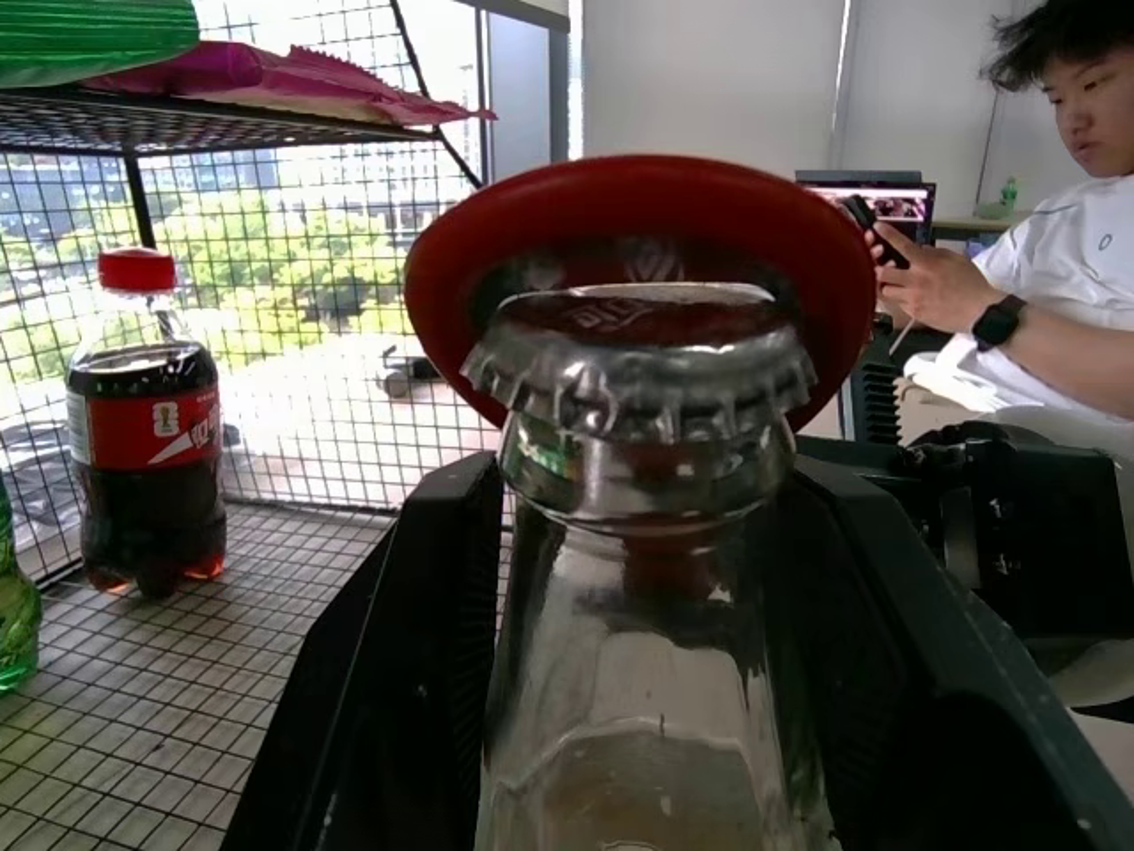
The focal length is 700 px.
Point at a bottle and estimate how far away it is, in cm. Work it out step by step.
Location: (144, 399)
Opposite edges: (132, 249), (157, 596)
Apparent span = √((157 − 132)² + (596 − 249)²) = 348 px
Actual span ≈ 15.6 cm
Distance from the camera = focal length × actual span ÷ apparent span = 700 × 15.6 ÷ 348 = 31.4 cm
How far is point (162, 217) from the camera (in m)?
0.40
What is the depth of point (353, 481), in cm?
43.3
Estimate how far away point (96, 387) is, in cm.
28.6
